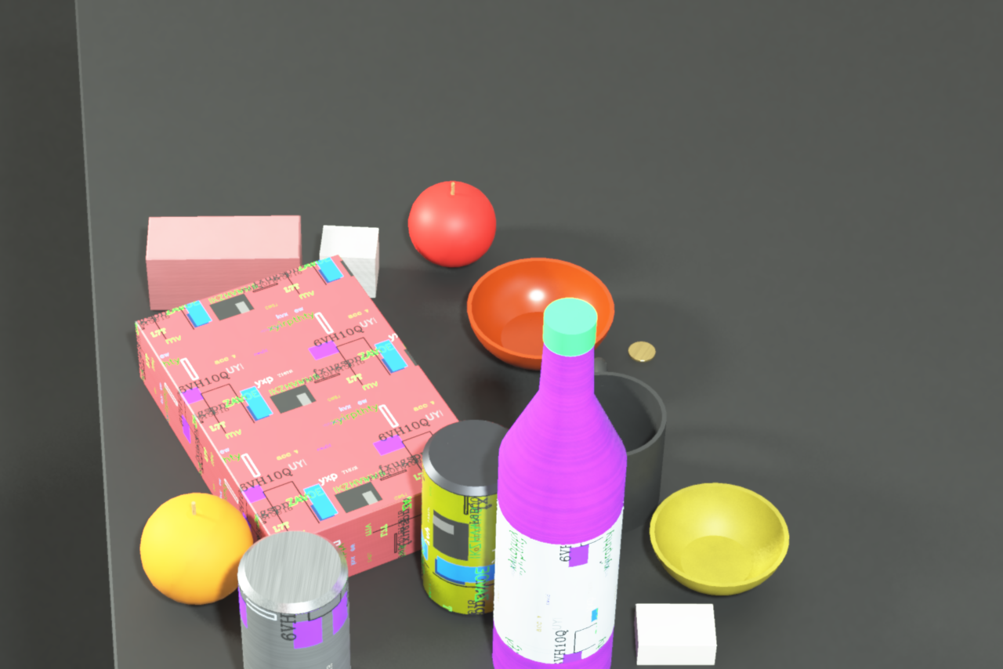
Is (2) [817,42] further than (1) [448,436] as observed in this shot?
Yes

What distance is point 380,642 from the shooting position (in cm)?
176.7

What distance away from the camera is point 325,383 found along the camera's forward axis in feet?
6.094

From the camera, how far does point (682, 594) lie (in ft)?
5.914

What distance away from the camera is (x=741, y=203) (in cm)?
208.5

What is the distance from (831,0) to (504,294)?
466mm

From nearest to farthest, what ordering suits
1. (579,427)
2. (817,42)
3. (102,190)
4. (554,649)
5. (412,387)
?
(579,427), (554,649), (412,387), (102,190), (817,42)

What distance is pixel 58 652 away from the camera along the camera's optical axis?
108.65 inches

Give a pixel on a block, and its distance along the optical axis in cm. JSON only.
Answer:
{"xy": [216, 254], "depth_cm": 195.4}

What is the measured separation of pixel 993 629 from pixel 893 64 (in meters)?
0.589

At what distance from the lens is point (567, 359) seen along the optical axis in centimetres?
155.7

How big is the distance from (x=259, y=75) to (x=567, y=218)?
0.959ft

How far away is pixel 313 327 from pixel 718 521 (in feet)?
1.017

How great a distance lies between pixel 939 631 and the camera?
1785 mm

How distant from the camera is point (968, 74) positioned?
220.5 centimetres

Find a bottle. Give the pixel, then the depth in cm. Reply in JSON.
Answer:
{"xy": [559, 511], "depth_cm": 161.1}

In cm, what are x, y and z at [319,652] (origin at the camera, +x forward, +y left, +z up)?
(166.1, 11.0, -19.2)

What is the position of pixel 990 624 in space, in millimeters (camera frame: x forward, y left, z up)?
(1790, -318, -189)

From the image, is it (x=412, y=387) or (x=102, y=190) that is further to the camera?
(x=102, y=190)
